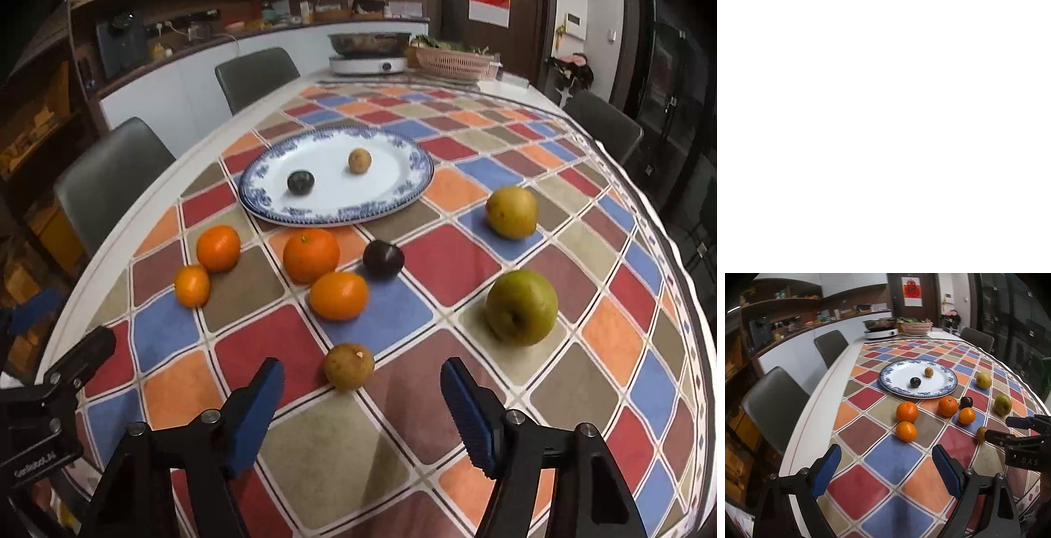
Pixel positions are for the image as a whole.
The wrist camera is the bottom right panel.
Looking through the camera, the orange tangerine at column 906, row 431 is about 19 centimetres away.
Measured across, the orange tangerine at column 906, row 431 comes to 3 centimetres.
